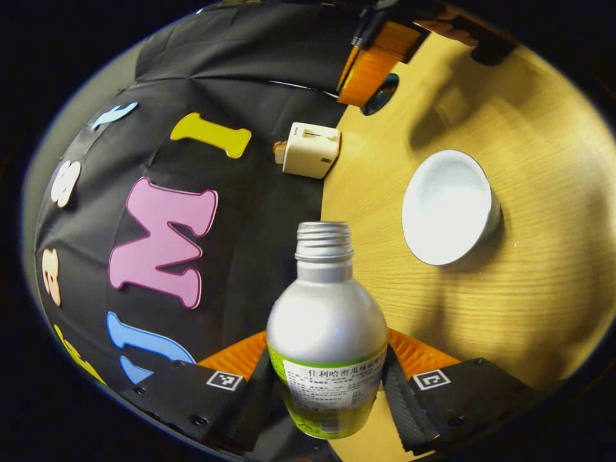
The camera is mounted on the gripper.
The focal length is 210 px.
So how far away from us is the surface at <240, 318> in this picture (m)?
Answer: 0.363 m.
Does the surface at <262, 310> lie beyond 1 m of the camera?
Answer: No.
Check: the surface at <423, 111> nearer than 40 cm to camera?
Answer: Yes.
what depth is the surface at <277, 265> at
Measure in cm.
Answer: 43.5 cm.
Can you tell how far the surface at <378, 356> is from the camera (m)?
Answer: 0.071 m.
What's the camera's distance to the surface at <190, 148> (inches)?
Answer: 17.4 in.
